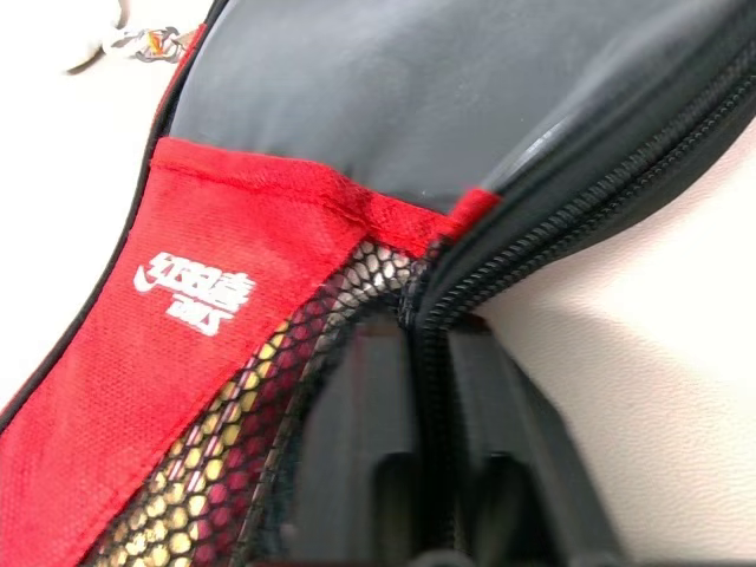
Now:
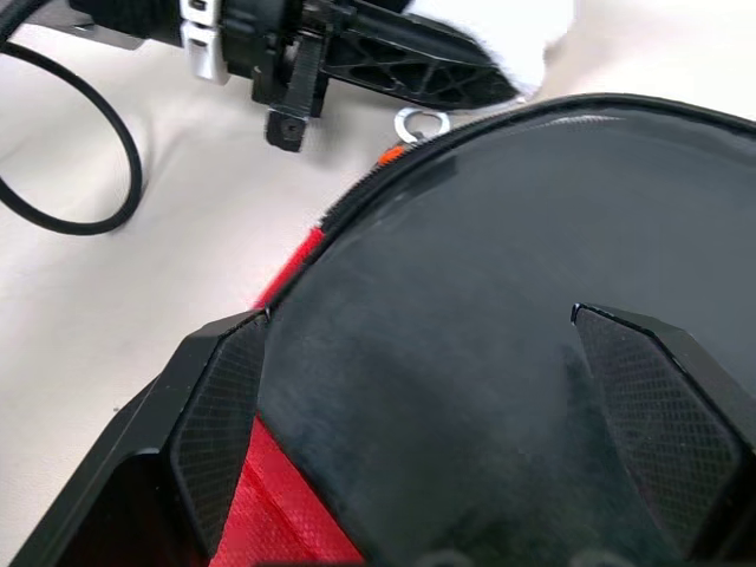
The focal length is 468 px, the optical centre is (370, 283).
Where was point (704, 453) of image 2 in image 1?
on the gripper
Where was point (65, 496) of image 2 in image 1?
on the gripper
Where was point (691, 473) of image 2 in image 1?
on the gripper
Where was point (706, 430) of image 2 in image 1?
on the gripper
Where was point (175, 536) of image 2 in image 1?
on the gripper
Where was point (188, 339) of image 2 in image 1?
on the gripper
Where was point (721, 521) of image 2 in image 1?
on the gripper
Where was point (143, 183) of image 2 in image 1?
out of view
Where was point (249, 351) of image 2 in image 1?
on the gripper
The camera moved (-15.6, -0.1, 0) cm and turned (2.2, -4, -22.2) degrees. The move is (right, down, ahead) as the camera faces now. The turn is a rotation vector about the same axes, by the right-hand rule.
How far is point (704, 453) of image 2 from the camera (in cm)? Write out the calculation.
Same point in image 1: it moves with the camera, so can't triangulate
Estimated depth ~ 6.3 cm
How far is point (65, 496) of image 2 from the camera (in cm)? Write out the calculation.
Same point in image 1: it moves with the camera, so can't triangulate
Estimated depth ~ 5.4 cm
